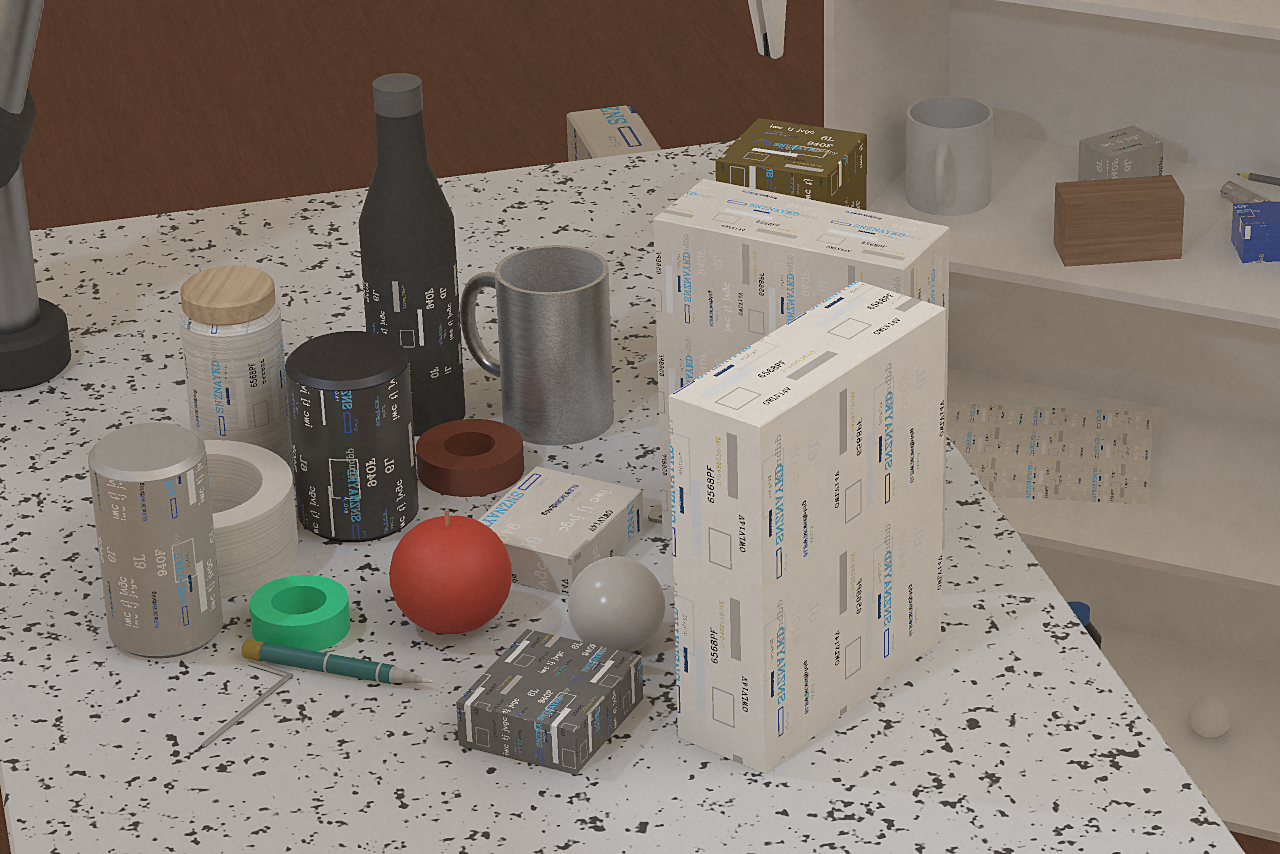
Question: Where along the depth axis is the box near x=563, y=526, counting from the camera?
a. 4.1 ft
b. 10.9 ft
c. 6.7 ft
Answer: c.

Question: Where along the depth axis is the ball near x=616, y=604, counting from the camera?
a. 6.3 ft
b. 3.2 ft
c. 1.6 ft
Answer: a.

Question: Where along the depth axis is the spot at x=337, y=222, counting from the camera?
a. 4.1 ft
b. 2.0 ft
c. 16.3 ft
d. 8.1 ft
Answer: d.

